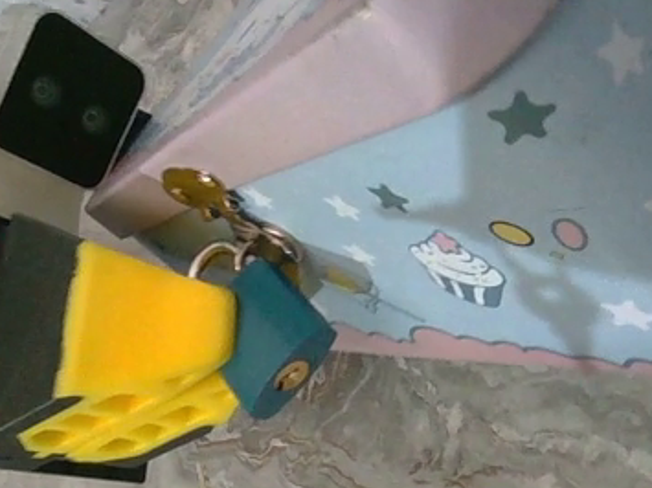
Where in the image do you see the padlock, and how far from the camera (in meters)?
<281, 349>, 0.14m
Estimate how far from the lens the point at <48, 400> is. In meters, please. No need to be exact.
~0.14m
Please report the distance between the lens and the point at <48, 455>. In meters, please. No need to be exact.
~0.17m
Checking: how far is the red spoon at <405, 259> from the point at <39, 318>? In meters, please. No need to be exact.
I can't find the red spoon in this picture.
